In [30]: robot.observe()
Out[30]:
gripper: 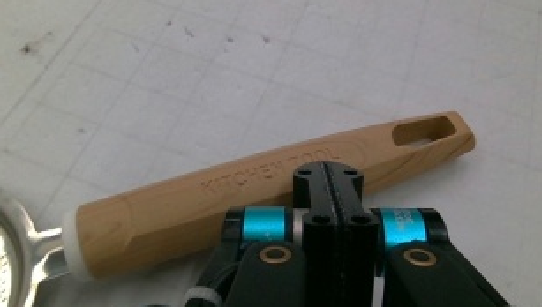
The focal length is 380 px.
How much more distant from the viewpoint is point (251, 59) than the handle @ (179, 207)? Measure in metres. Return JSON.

{"value_m": 0.046}

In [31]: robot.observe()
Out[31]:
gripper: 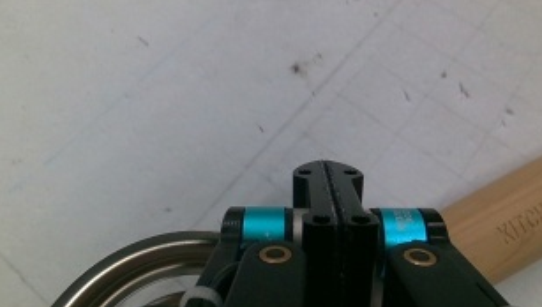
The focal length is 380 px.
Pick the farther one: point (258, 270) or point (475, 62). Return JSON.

{"value": "point (475, 62)"}

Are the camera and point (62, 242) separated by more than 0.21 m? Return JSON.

{"value": false}

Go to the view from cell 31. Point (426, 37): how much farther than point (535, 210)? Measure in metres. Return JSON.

{"value_m": 0.046}

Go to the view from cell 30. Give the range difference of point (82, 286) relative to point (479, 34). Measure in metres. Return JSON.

{"value_m": -0.051}

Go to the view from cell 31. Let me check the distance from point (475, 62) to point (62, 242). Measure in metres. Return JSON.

{"value_m": 0.146}

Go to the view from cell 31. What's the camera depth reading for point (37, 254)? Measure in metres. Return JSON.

{"value_m": 0.105}

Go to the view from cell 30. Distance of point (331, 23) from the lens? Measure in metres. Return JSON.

{"value_m": 0.156}

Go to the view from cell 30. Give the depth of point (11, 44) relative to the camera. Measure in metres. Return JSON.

{"value_m": 0.146}

